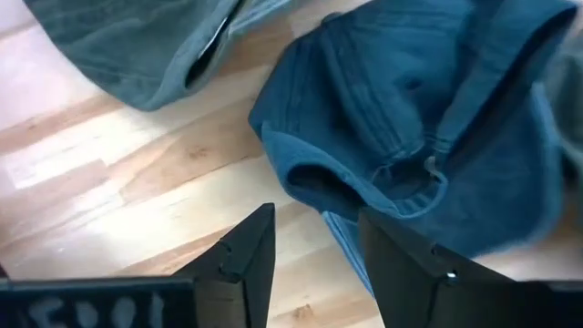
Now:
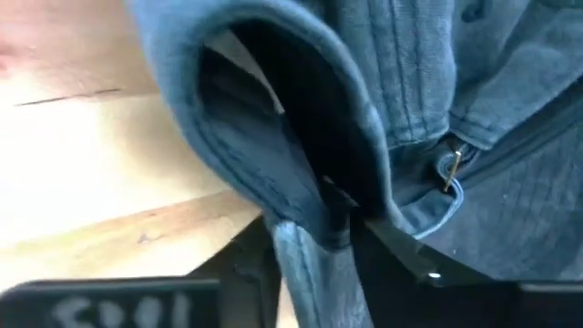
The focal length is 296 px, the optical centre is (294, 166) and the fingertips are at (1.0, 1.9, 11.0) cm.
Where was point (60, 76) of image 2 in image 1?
[227, 155]
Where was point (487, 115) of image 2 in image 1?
[442, 133]
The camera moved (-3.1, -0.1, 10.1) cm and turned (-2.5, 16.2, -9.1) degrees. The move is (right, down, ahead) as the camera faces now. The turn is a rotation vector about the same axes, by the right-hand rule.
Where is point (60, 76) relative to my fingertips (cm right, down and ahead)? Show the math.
Match in image 1: (227, 155)
Lens distortion: too large to triangulate
Depth by eye: about 10.0 cm
Right of the camera = (x - centre x) * depth / focal length = (60 - 294) * 10.0 / 296 = -7.9 cm
Down from the camera = (y - centre y) * depth / focal length = (76 - 166) * 10.0 / 296 = -3.0 cm
From the fingertips = (right, down, depth) - fingertips = (-7.9, -3.0, 10.0) - (1.0, 1.9, 11.0) = (-8.9, -4.9, -1.0) cm
Would the fingertips close on that exact spot? no
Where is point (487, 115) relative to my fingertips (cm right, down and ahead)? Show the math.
Match in image 1: (442, 133)
Lens distortion: small
Corrected for the turn = (442, 133) rotated by (2.5, -16.2, 9.1) degrees = (353, 139)
Shift in x = 353 - 487 = -134 px
Pixels from centre = 353 - 294 = 59 px
Depth = (focal length * move right - pixels from centre * move ahead) / shift = (296 * (-3.1) - 59 * 10.1) / (-134) = (-917.6 - 595.9) / (-134) = -1513.5 / (-134) = 11.3 cm
Right of the camera = (x - centre x) * depth / focal length = (487 - 294) * 11.3 / 296 = 7.4 cm
Down from the camera = (y - centre y) * depth / focal length = (115 - 166) * 11.3 / 296 = -1.9 cm
From the fingertips = (right, down, depth) - fingertips = (7.4, -1.9, 11.3) - (1.0, 1.9, 11.0) = (6.4, -3.8, 0.3) cm
Would the fingertips close on that exact spot? no
